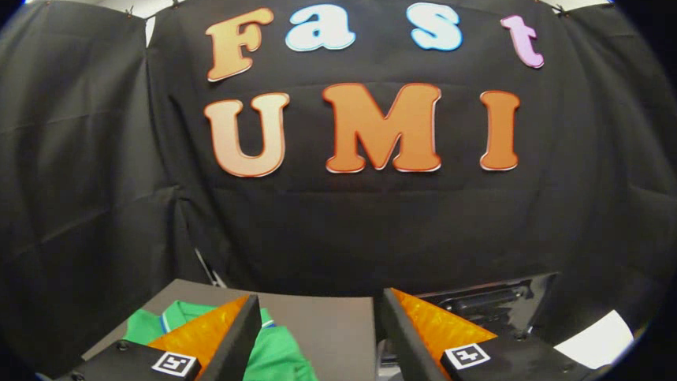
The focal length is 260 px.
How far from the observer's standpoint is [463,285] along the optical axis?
2.984 ft

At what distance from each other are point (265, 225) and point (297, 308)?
0.638 metres

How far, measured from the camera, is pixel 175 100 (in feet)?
2.874

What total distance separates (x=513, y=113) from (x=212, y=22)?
50.78 inches

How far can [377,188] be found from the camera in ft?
2.878

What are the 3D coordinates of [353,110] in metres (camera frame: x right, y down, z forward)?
(0.053, -0.303, 0.820)

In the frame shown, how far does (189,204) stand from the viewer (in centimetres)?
98.0

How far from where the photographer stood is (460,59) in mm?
744

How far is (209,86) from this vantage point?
0.853 meters

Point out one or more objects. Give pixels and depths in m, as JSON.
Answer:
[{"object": "thin rod", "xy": [206, 267], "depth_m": 1.069}, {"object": "grey table", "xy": [336, 341], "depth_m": 0.305}]

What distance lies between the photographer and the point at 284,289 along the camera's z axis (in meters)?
1.078

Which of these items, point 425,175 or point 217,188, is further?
point 217,188

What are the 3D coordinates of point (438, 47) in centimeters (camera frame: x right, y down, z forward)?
(37.2, -58.6, 74.5)

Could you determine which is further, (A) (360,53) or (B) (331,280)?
(B) (331,280)

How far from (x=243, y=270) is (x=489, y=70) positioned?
4.755ft

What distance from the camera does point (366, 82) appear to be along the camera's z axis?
798mm

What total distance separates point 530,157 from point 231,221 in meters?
1.239
